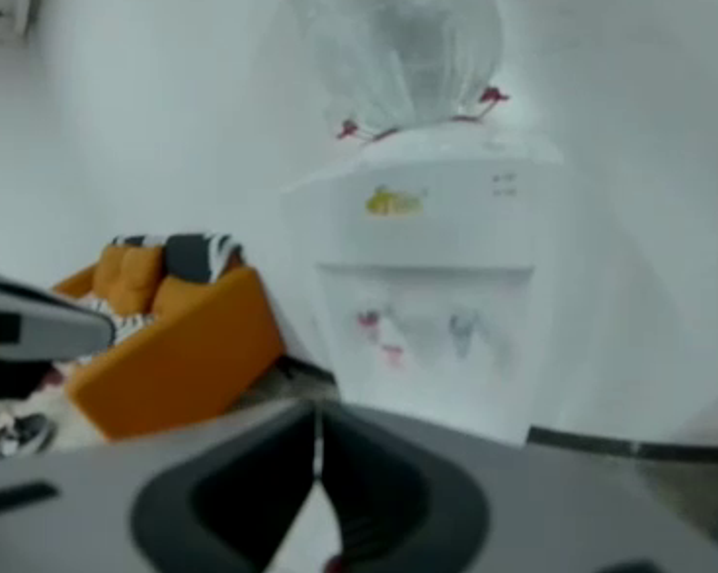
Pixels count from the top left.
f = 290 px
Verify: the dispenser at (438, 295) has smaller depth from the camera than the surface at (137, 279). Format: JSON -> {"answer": true}
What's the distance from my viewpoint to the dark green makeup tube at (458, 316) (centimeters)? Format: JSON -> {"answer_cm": null}
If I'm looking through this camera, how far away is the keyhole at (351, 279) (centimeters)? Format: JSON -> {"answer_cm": null}
